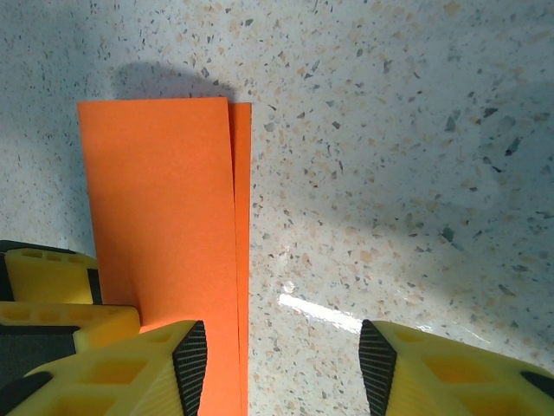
Move the end effector until it points at the orange paper located at x=158, y=166 — how far in each direction, sideways and vertical?
5.5 cm to the left, 2.4 cm up.
Would a 4 cm advance of the TCP along its approach vector fall short of the orange paper located at x=158, y=166?
Yes.
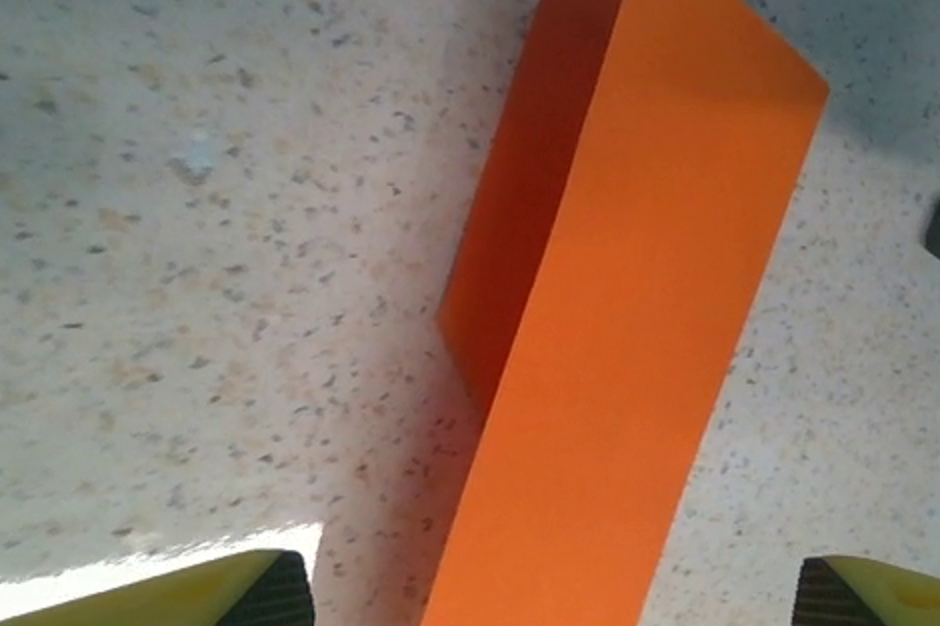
Move the end effector until it points at the thin bright orange paper sheet located at x=659, y=119 — how far in each direction, sideways and vertical?
2.3 cm to the right, 3.0 cm up.
Would a 5 cm advance of the TCP along its approach vector fall short of the thin bright orange paper sheet located at x=659, y=119?
Yes.
